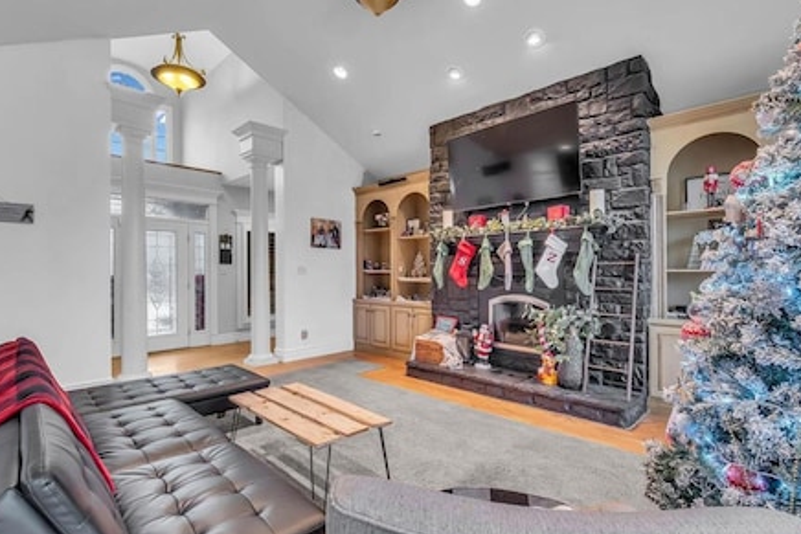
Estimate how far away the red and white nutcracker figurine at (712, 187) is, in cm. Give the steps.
Opposite edges: (711, 166), (711, 207)
Real size ≈ 33.8 cm
Size in the image = 207 - 166 = 41 px
Focal length ≈ 430 px
Distance from the camera = focal length * real size / size in the image = 430 * 33.8 / 41 = 354.5 cm
